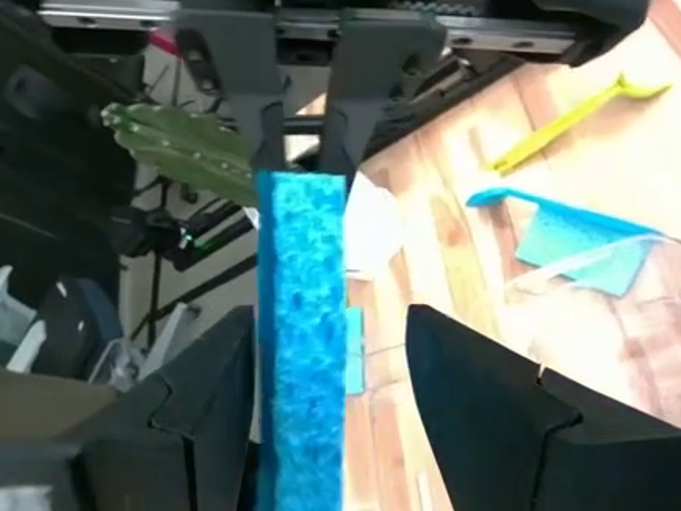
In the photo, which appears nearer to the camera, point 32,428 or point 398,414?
point 398,414

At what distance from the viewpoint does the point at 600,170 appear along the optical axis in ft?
1.725

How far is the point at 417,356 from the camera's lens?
0.332ft

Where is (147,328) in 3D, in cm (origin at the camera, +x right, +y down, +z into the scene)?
(-100.8, 38.0, 258.8)

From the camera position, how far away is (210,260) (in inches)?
97.53

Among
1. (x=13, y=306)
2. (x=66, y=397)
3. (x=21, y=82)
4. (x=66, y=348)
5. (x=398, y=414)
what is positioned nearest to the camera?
(x=398, y=414)

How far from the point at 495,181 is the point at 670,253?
192mm

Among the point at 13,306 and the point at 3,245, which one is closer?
the point at 13,306

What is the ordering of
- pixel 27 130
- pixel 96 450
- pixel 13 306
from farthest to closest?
1. pixel 27 130
2. pixel 13 306
3. pixel 96 450

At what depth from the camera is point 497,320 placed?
53.6 centimetres

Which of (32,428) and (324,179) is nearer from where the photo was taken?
(324,179)

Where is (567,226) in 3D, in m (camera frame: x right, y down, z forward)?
(0.219, -0.029, 0.515)

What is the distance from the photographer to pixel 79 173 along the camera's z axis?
285.0 cm

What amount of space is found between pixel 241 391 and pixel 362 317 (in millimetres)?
560

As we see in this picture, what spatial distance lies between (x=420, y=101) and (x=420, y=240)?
19.8cm

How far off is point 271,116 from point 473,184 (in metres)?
0.499

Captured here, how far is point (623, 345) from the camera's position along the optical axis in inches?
18.01

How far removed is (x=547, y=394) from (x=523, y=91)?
617 mm

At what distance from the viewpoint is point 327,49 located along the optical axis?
165 millimetres

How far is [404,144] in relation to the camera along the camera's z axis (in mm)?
709

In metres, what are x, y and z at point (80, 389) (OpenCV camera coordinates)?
(-0.468, 0.241, 0.878)

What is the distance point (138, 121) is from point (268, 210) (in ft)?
1.310

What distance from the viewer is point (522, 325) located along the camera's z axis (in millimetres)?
519
